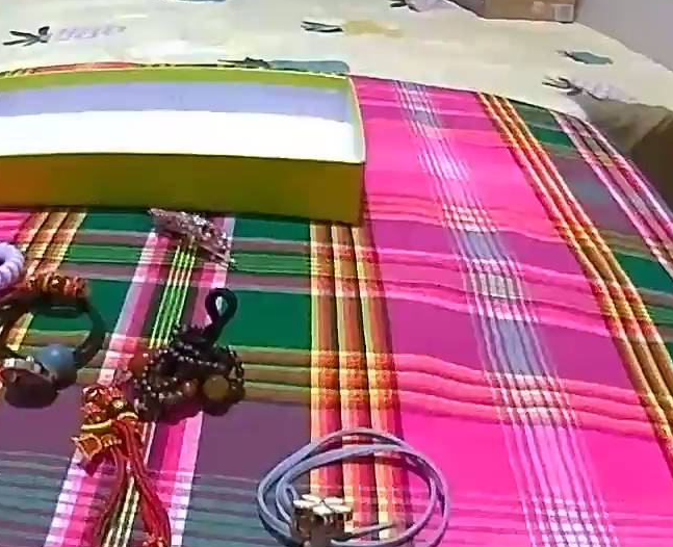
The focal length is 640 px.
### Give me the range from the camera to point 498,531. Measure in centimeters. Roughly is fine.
18 centimeters

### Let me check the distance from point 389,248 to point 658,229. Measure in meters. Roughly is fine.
0.21 meters

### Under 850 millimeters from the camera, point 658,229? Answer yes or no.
Yes

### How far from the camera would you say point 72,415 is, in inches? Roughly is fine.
8 inches

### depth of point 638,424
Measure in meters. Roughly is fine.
0.23 meters

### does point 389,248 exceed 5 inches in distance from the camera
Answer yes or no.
Yes

